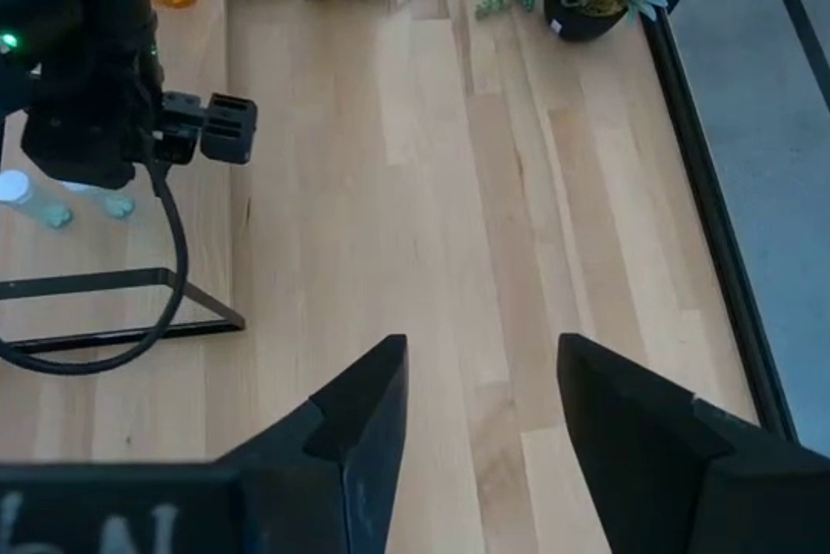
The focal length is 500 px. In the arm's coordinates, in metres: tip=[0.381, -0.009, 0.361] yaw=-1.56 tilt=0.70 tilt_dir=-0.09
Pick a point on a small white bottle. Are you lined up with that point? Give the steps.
Small white bottle: at (17, 191)
Spot straight below the gripper: (410, 427)
Offset right in the image ≈ -0.307 m
Offset up in the image ≈ 0.165 m
Image right, in the arm's axes = (cos(yaw), sin(yaw)) = (cos(-1.56), sin(-1.56)) = (0.011, -1.000)
Image up, in the arm's axes = (-sin(yaw), cos(yaw)) = (1.000, 0.011)
Move = offset right × image right + offset up × image up = -0.307 × (0.011, -1.000) + 0.165 × (1.000, 0.011) = (0.162, 0.309) m
New position = tip + move = (0.381, -0.009) + (0.162, 0.309) = (0.543, 0.300) m
Length of the move = √(0.162² + 0.309²) = 0.349 m
Lined up (within 0.02 m)? 0.349 ≥ 0.02, so no
